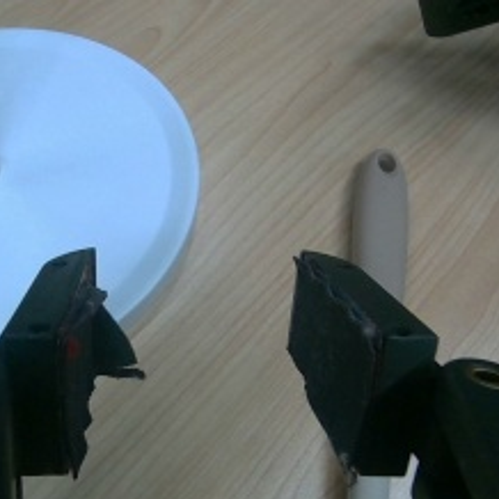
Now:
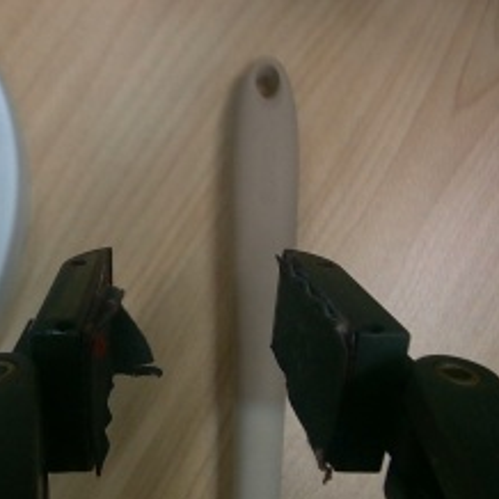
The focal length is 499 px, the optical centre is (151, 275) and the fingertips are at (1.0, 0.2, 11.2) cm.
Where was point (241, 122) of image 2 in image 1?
[366, 185]
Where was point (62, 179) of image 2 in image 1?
[223, 205]
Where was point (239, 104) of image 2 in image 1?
[364, 174]
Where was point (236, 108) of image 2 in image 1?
[362, 177]
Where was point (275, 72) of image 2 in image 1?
[392, 158]
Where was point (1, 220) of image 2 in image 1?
[182, 222]
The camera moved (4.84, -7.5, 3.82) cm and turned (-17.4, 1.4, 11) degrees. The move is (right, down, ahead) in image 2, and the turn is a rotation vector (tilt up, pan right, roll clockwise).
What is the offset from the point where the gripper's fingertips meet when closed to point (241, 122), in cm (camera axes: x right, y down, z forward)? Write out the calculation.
Match in image 1: (366, 185)
Lens distortion: small
Corrected for the turn = (366, 185) rotated by (17.4, -1.4, -11) degrees = (338, -29)
Shift in y = -29 - 122 = -151 px
Pixels from centre = -29 - 275 = -304 px
Depth = (focal length * move down - pixels from centre * move ahead) / shift = (499 * (-7.5) - (-304) * 3.82) / (-151) = (-3742.5 - (-1161.28)) / (-151) = -2581.22 / (-151) = 17.1 cm
Right of the camera = (x - centre x) * depth / focal length = (241 - 151) * 17.1 / 499 = 3.1 cm
Down from the camera = (y - centre y) * depth / focal length = (122 - 275) * 17.1 / 499 = -5.2 cm
Offset = (right, down, depth) - fingertips = (3.1, -5.2, 17.1) - (1.0, 0.2, 11.2) = (2.1, -5.4, 5.9) cm
Would the fingertips close on that exact spot? no
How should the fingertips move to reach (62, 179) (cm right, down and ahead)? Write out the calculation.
Match in image 1: (223, 205)
Lens distortion: small
Corrected for the turn = (223, 205) rotated by (17.4, -1.4, -11) degrees = (186, 27)
Shift in y = 27 - 179 = -152 px
Pixels from centre = 27 - 275 = -248 px
Depth = (focal length * move down - pixels from centre * move ahead) / shift = (499 * (-7.5) - (-248) * 3.82) / (-152) = (-3742.5 - (-947.36)) / (-152) = -2795.14 / (-152) = 18.4 cm
Right of the camera = (x - centre x) * depth / focal length = (62 - 151) * 18.4 / 499 = -3.3 cm
Down from the camera = (y - centre y) * depth / focal length = (179 - 275) * 18.4 / 499 = -3.5 cm
Offset = (right, down, depth) - fingertips = (-3.3, -3.5, 18.4) - (1.0, 0.2, 11.2) = (-4.3, -3.7, 7.2) cm
Would the fingertips close on that exact spot? no
